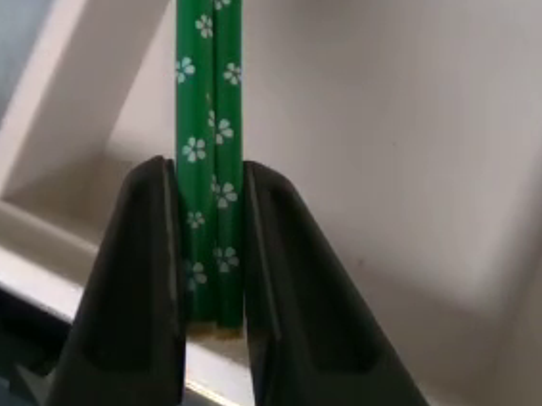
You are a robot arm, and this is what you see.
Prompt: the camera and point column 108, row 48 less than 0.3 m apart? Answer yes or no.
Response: No.

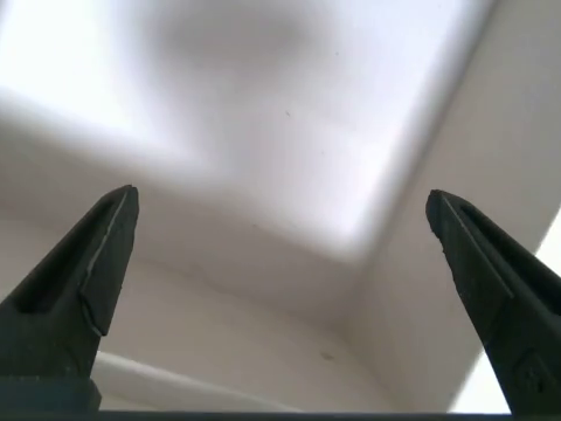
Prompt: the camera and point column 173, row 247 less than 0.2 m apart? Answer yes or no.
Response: No.

